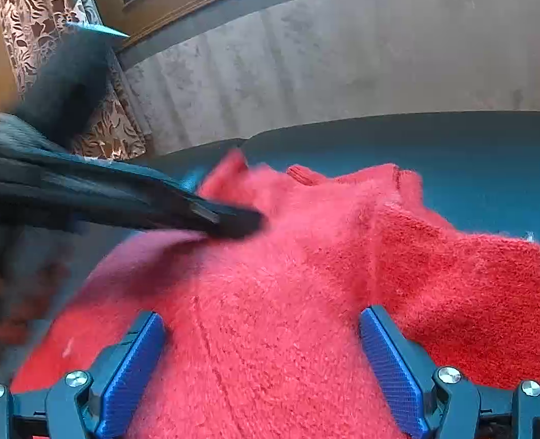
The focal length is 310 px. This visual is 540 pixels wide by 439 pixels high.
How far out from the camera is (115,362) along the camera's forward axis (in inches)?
3.17

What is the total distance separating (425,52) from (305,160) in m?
0.405

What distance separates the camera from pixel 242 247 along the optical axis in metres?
0.160

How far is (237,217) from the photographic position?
169 mm

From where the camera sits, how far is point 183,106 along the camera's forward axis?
808 mm

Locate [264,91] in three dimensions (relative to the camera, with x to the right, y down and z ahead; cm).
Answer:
(-1.1, -30.8, 71.3)

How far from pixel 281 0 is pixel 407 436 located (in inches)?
28.50

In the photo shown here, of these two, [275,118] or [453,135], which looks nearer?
[453,135]

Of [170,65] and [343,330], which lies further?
[170,65]

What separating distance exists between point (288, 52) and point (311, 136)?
0.311 meters

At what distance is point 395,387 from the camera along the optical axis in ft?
0.256

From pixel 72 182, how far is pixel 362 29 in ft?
2.082

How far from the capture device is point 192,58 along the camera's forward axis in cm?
71.3

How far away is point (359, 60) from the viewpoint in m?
0.585

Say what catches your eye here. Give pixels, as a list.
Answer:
- sweater [286,279]

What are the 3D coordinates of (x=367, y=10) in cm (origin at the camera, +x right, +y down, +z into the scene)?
(19.8, -42.2, 51.3)

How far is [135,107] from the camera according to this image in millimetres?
804

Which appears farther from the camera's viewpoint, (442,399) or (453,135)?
(453,135)
